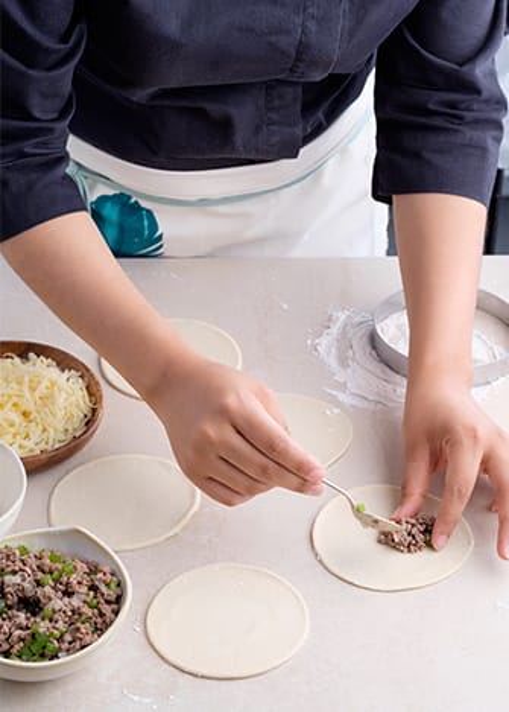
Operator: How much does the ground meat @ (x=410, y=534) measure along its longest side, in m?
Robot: 0.04 m
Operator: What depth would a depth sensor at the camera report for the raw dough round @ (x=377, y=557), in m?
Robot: 1.30 m
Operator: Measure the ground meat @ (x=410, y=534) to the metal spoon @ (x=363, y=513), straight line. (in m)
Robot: 0.04 m
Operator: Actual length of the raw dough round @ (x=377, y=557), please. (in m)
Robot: 0.12 m
